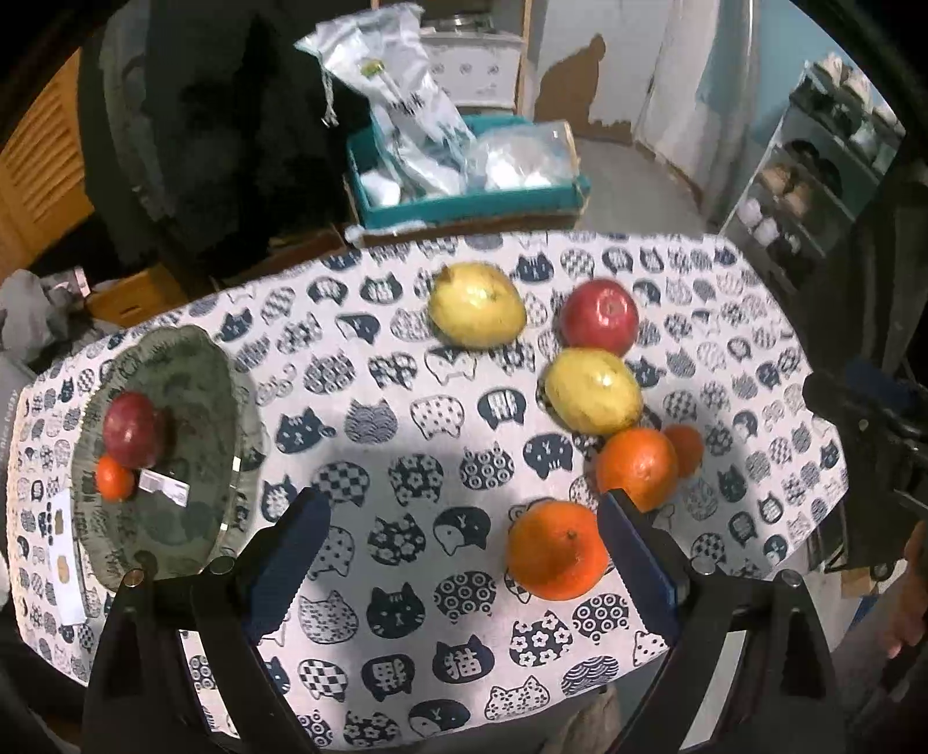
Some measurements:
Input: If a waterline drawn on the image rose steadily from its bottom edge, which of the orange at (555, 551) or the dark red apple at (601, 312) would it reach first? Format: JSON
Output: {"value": "the orange"}
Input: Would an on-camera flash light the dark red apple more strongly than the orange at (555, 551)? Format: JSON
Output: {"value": "no"}
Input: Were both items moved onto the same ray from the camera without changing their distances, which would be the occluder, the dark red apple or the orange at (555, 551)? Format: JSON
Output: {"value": "the orange"}
